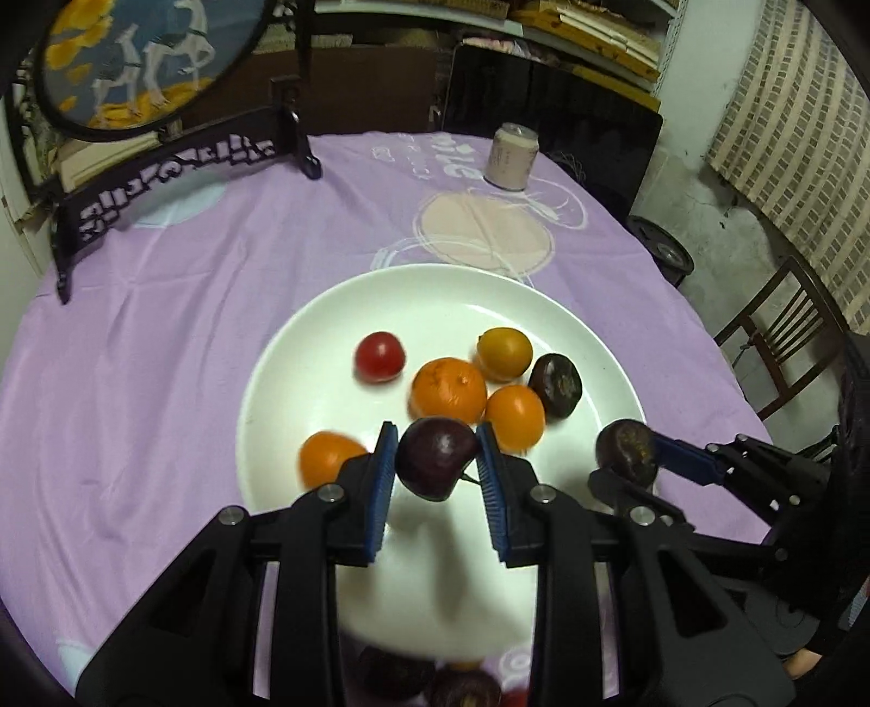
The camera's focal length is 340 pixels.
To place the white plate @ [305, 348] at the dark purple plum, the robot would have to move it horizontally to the right in the image.
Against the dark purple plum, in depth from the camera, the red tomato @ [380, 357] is farther.
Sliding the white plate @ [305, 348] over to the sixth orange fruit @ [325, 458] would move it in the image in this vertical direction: down.
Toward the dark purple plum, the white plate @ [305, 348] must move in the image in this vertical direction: down.
